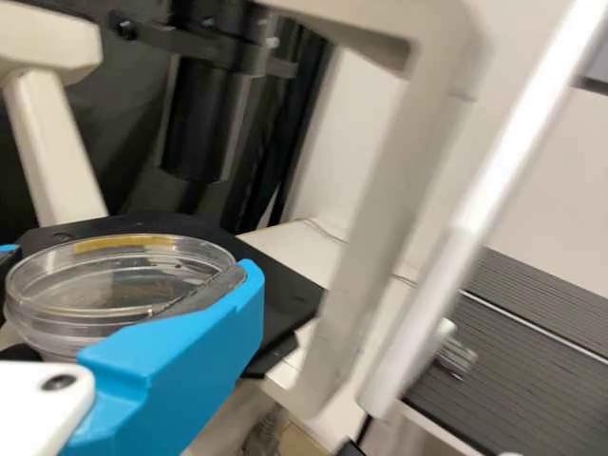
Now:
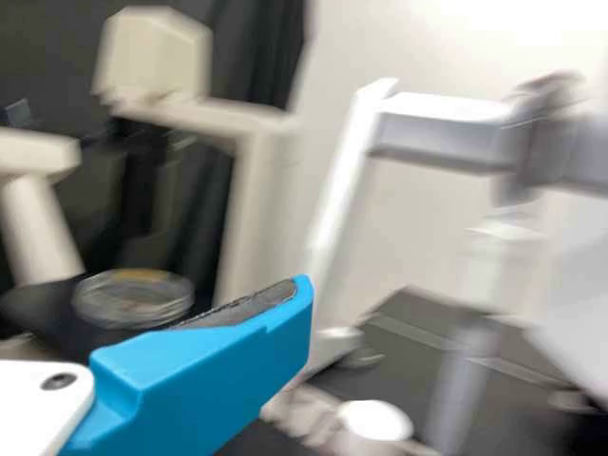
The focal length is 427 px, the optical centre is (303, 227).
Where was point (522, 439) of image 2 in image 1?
out of view
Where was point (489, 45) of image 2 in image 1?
out of view
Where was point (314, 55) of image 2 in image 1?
out of view
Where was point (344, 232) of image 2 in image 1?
[504, 209]
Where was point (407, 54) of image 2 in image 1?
out of view
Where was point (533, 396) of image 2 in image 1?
out of view
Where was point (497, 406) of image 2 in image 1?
out of view
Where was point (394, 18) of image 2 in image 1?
out of view
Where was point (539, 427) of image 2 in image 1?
out of view
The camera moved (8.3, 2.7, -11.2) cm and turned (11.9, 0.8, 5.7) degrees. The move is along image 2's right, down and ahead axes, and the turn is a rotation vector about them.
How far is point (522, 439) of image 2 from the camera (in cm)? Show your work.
In image 1: out of view, so can't triangulate
Depth ≈ 34.8 cm
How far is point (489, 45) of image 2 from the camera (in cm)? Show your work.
In image 1: out of view, so can't triangulate
Depth ≈ 93.5 cm
